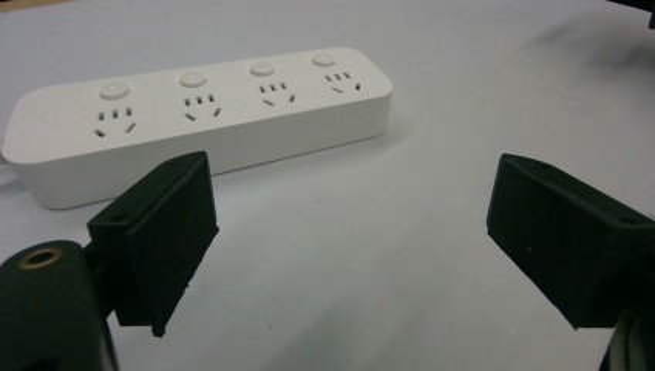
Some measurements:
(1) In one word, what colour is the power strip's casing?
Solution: White
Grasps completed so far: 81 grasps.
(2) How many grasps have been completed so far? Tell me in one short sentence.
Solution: So far, 81 grasps have been completed.
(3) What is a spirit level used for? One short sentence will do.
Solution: A spirit level shows whether a surface is level or upright.
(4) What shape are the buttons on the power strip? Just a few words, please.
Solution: Round, like small discs
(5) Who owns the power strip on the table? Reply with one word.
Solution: Unknown
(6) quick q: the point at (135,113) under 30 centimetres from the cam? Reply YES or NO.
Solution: YES
